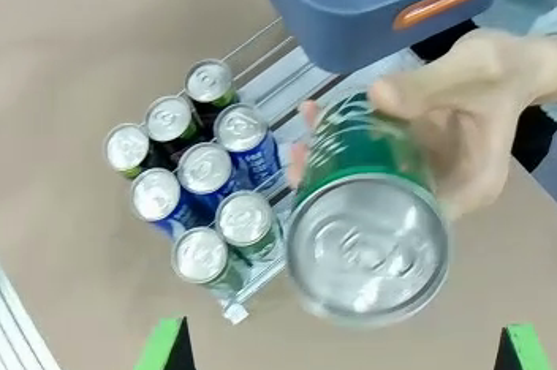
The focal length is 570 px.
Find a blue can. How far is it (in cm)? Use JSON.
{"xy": [242, 130], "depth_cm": 55.3}
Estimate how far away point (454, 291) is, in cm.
63.4
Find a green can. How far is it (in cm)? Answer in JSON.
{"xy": [369, 226], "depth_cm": 21.4}
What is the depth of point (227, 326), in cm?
63.3
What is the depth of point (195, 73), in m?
0.591
